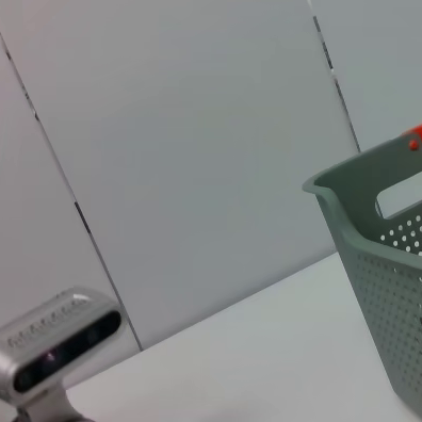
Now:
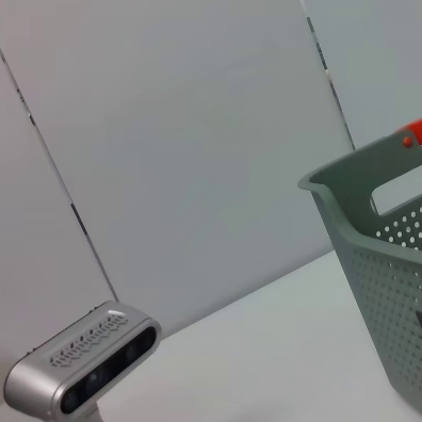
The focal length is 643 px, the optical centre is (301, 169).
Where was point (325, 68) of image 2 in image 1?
[331, 68]
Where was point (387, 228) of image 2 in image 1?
[391, 232]
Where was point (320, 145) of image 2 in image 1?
[325, 146]
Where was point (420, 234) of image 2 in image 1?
out of view
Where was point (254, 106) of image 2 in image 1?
[259, 106]
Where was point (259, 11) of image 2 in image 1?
[266, 11]
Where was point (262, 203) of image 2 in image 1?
[266, 203]
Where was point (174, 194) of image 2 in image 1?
[178, 194]
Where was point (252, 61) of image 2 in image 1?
[257, 61]
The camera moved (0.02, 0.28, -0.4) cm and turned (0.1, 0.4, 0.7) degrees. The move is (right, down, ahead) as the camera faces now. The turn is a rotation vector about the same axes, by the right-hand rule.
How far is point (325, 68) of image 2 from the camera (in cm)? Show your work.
Match in image 1: (331, 68)
Lens distortion: small
With the camera's turn undone = (331, 68) rotated by (-0.1, -0.4, -0.7) degrees = (325, 69)
Disparity in y = 69 − 68 = 1 px, too small to triangulate
Estimated depth ≈ 92.0 cm
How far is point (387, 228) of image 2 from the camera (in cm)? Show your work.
Match in image 1: (391, 232)
Lens distortion: small
With the camera's turn undone = (391, 232) rotated by (-0.1, -0.4, -0.7) degrees = (387, 232)
Disparity in y = 232 − 228 = 4 px, too small to triangulate
Estimated depth ≈ 57.7 cm
